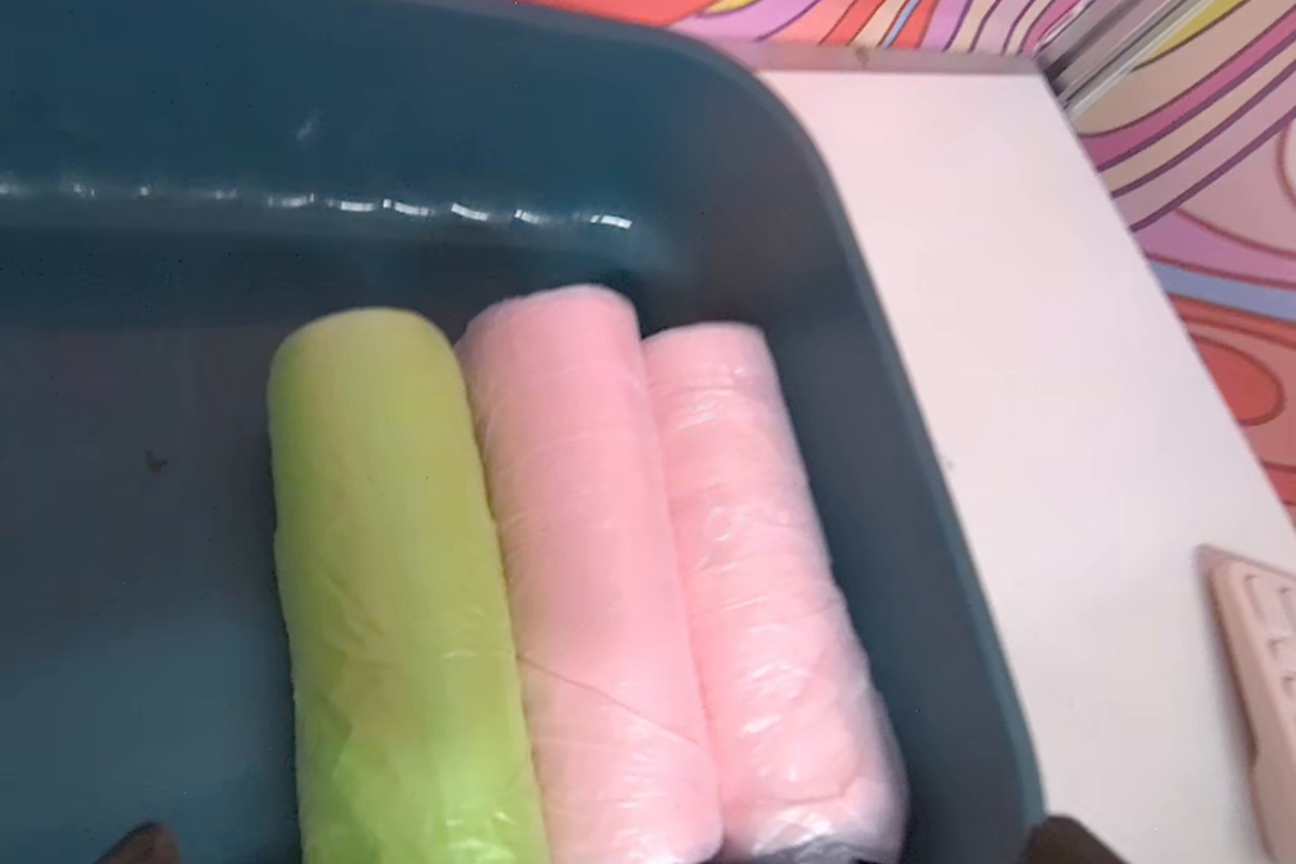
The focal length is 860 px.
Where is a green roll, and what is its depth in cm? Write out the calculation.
Location: (424, 837)
Edges: (296, 734), (523, 718)
Apparent size = √((523 − 296)² + (734 − 718)²) = 228 px
True size ≈ 4.8 cm
Depth = focal length × true size / apparent size = 860 × 4.8 / 228 = 18.1 cm
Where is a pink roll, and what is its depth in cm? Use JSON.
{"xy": [551, 349], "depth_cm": 22.5}
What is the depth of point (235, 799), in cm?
19.5
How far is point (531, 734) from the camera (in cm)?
19.6
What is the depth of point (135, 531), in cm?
20.8
